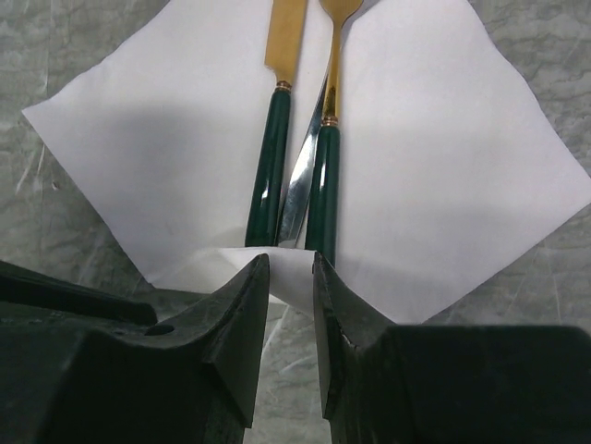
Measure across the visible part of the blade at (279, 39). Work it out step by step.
Physical size: about 1.6 cm
Edges: (268, 38), (300, 42)
Size in the image = sqrt((300 - 268)^2 + (42 - 38)^2) = 32 px
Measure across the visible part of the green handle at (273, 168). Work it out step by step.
Physical size: about 1.2 cm
Edges: (257, 167), (282, 170)
Size in the image = sqrt((282 - 257)^2 + (170 - 167)^2) = 25 px
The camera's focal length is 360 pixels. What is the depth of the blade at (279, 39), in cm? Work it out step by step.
Depth = focal length * physical size / size in the image = 360 * 1.6 / 32 = 18.0 cm
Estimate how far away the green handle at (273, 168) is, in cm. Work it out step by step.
Depth = focal length * physical size / size in the image = 360 * 1.2 / 25 = 17.3 cm
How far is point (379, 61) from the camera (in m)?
0.17
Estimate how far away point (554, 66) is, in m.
0.17
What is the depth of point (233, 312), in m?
0.09
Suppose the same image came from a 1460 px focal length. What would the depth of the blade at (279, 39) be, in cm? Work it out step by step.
Depth = focal length * physical size / size in the image = 1460 * 1.6 / 32 = 73.0 cm
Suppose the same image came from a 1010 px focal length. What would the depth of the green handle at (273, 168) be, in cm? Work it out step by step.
Depth = focal length * physical size / size in the image = 1010 * 1.2 / 25 = 48.5 cm
